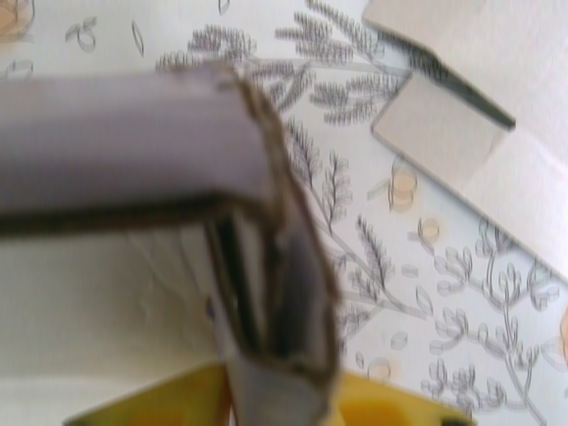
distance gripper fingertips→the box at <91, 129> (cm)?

About 7.5 centimetres.

